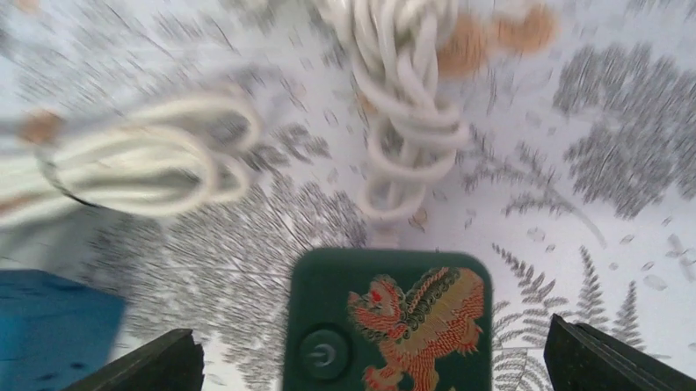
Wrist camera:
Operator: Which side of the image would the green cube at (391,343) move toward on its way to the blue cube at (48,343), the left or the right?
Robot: left
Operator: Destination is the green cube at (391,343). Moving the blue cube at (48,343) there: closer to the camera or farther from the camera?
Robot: closer
